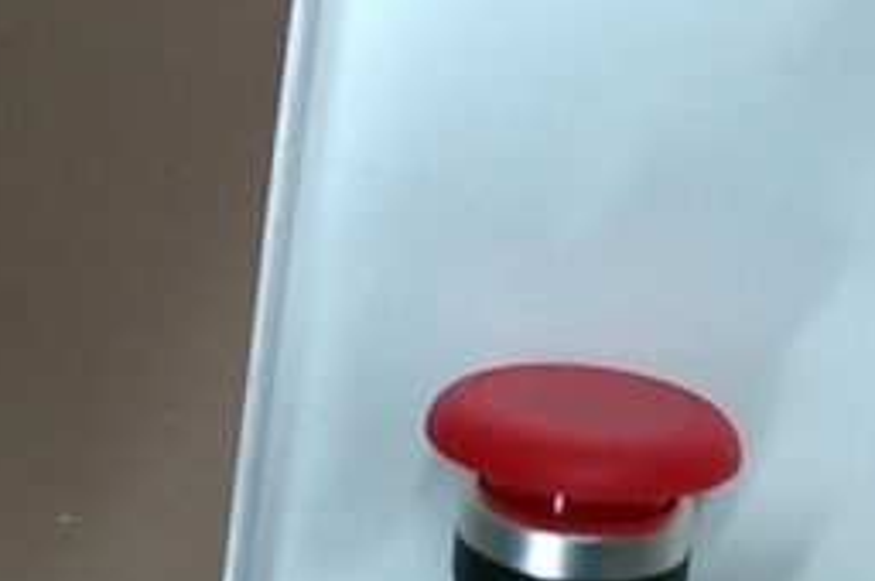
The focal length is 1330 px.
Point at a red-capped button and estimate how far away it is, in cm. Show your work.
Pixel: (613, 439)
Opposite edges: (427, 428), (741, 449)
Size in the image = √((741 - 427)² + (449 - 428)²) = 315 px
Physical size ≈ 4.8 cm
Depth = focal length · physical size / size in the image = 1330 · 4.8 / 315 = 20.3 cm
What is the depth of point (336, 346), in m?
0.234
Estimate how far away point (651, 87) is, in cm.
23.5
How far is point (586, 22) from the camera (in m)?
0.232
